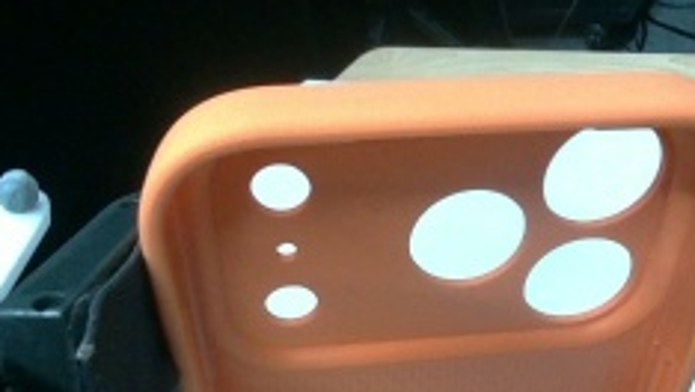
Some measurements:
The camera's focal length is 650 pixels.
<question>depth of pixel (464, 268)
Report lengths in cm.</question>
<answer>36.0 centimeters</answer>
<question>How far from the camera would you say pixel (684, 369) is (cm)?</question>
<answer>9.0 centimeters</answer>
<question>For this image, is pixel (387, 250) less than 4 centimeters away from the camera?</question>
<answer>No</answer>
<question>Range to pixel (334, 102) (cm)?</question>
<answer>7.3 centimeters</answer>
